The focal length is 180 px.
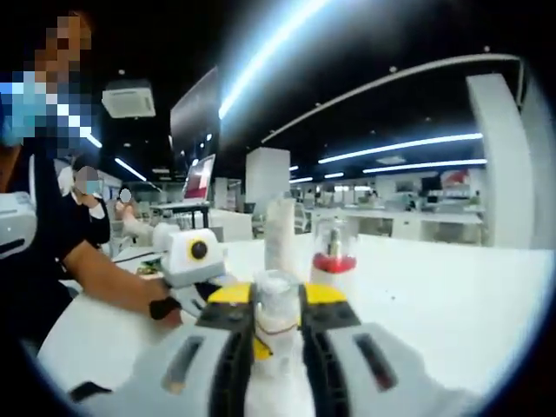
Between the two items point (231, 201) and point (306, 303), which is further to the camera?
point (231, 201)

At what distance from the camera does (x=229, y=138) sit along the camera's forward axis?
4.56 m

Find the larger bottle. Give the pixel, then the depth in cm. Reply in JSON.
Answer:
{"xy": [334, 256], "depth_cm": 16.2}

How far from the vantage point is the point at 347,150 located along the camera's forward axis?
5040 mm

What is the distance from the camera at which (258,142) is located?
495.4 cm

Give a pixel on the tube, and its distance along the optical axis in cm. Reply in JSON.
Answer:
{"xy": [280, 234], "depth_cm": 21.4}

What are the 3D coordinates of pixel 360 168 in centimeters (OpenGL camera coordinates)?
(269.0, 121.2, -541.0)

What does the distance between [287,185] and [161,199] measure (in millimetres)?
3922

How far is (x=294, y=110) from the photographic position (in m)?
3.20

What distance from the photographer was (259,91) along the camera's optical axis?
2.58 meters

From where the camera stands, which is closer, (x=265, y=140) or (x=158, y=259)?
(x=158, y=259)

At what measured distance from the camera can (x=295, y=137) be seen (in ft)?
15.17

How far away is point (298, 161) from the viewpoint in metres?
5.91

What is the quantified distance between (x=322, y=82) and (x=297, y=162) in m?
3.71

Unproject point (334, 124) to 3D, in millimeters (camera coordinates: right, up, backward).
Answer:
(1256, 1788, -3619)

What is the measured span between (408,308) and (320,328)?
29.0 centimetres

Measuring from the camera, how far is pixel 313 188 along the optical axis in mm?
5768

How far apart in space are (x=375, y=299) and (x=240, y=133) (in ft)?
15.17

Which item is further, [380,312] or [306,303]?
[380,312]
